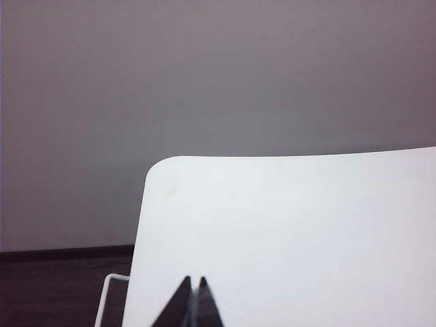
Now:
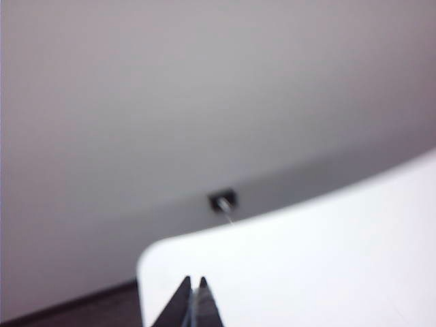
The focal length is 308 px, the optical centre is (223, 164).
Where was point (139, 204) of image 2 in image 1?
[157, 147]
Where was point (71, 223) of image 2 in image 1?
[84, 150]
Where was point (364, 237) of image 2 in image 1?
[413, 186]
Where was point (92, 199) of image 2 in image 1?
[111, 128]
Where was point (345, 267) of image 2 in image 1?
[385, 208]
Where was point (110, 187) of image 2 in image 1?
[132, 118]
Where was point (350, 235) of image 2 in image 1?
[396, 182]
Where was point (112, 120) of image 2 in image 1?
[151, 37]
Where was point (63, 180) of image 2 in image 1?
[86, 96]
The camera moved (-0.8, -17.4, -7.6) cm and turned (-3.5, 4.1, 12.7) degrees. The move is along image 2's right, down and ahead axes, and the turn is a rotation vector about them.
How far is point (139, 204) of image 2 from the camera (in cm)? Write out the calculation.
Same point in image 1: (157, 147)
Lens distortion: small
Corrected for the turn = (157, 147) rotated by (3.5, -4.1, -12.7) degrees = (129, 145)
Parallax in y = 145 - 204 = -59 px
Pixels from centre = 145 - 164 = -19 px
Depth = (focal length * move down - pixels from centre * move ahead) / parallax = (308 * (-17.4) - (-19) * (-7.6)) / (-59) = (-5359.2 - 144.4) / (-59) = -5503.6 / (-59) = 93.3 cm
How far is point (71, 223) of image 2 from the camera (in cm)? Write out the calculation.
Same point in image 1: (84, 150)
Lens distortion: small
Corrected for the turn = (84, 150) rotated by (3.5, -4.1, -12.7) degrees = (55, 165)
Parallax in y = 165 - 223 = -58 px
Pixels from centre = 165 - 164 = 1 px
Depth = (focal length * move down - pixels from centre * move ahead) / parallax = (308 * (-17.4) - 1 * (-7.6)) / (-58) = (-5359.2 - (-7.6)) / (-58) = -5351.6 / (-58) = 92.3 cm
